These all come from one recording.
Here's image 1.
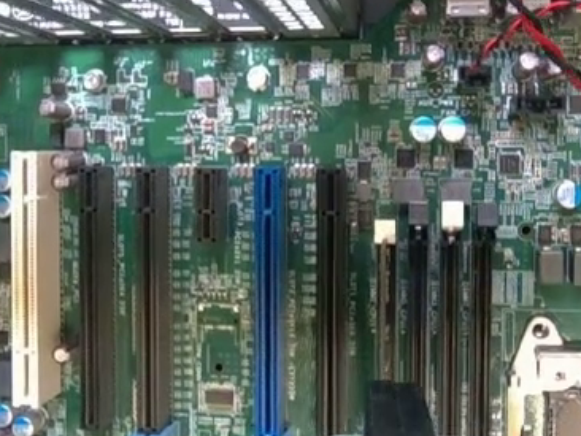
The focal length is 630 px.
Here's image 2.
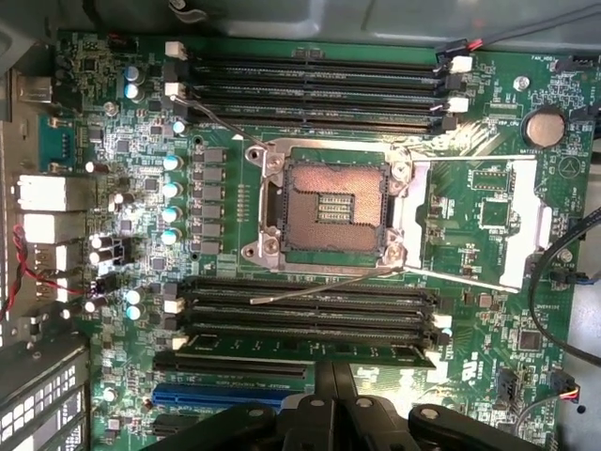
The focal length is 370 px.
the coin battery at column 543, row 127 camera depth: 20.2 cm
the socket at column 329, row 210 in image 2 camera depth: 21.3 cm
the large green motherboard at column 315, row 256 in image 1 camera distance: 21.3 cm
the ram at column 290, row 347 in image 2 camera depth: 20.6 cm
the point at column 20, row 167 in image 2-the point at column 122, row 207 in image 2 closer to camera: the point at column 20, row 167 in image 2
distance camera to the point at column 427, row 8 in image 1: 19.8 cm
